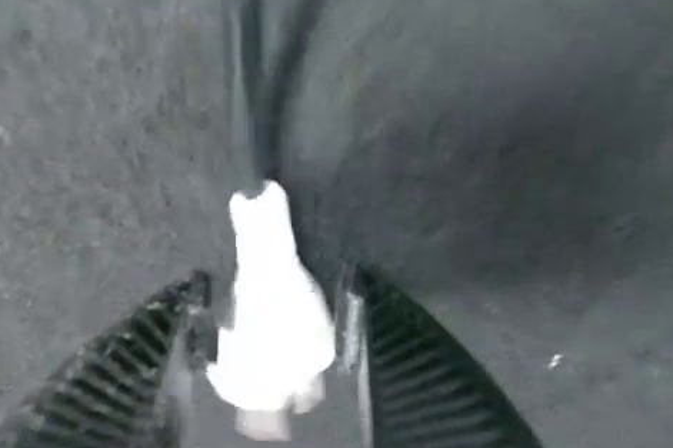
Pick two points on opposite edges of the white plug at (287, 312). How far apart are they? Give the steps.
Real span ≈ 1.8 cm
Edge pixels: (232, 305), (331, 318)
Span in the image = sqrt((331 - 232)^2 + (318 - 305)^2) = 100 px
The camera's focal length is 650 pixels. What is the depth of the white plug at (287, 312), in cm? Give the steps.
Distance from the camera = focal length * real span / span in the image = 650 * 1.8 / 100 = 11.7 cm
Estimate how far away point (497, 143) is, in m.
0.101
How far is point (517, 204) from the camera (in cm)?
10.8
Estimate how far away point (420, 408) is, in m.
0.091
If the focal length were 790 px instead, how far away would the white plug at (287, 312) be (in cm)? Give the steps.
Distance from the camera = focal length * real span / span in the image = 790 * 1.8 / 100 = 14.2 cm
